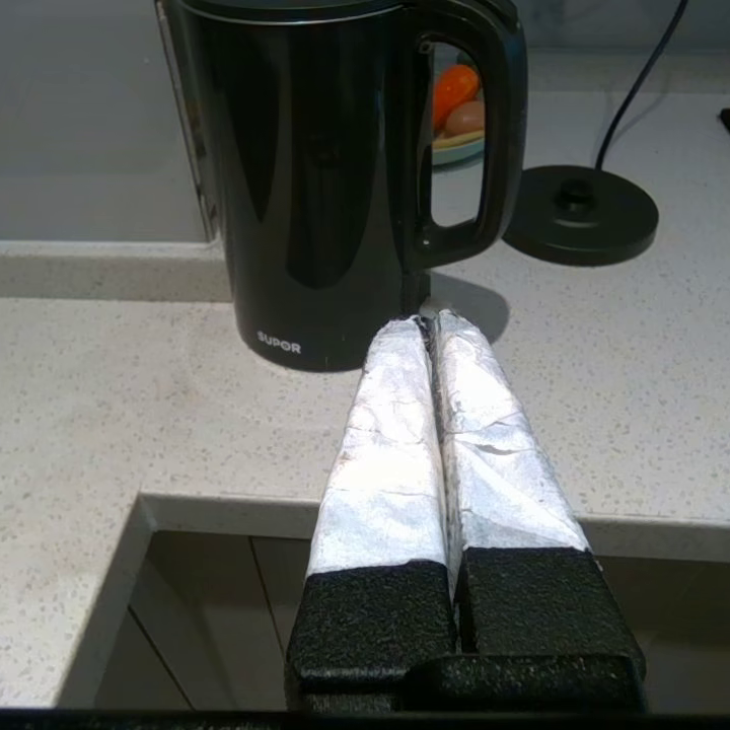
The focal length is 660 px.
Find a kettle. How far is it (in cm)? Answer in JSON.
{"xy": [313, 67], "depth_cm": 30.8}
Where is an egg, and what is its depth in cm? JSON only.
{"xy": [467, 115], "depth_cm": 64.4}
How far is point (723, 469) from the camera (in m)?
0.39
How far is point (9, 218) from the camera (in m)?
0.47
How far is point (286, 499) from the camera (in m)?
0.38
